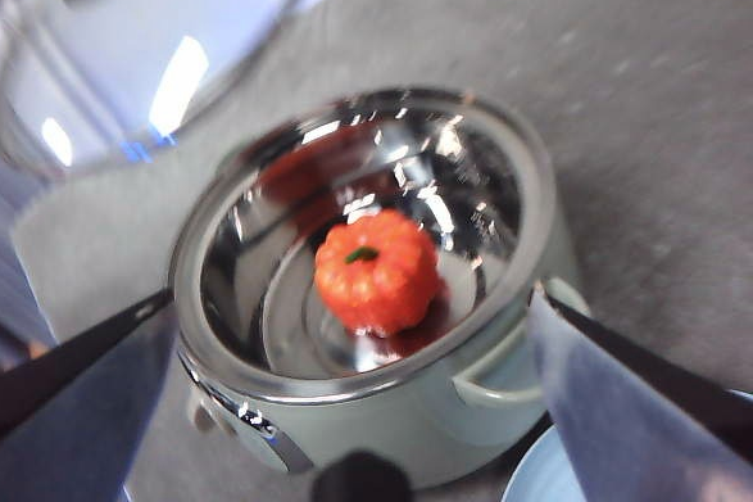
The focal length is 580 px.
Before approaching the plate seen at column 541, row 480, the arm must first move 0.106 meters right and 0.194 meters down.
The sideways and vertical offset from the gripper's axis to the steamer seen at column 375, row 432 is 0.011 meters right and 0.135 meters down.
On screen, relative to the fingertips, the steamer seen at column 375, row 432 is lower.
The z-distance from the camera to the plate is 0.323 meters.
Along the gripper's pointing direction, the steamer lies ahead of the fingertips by 0.101 meters.
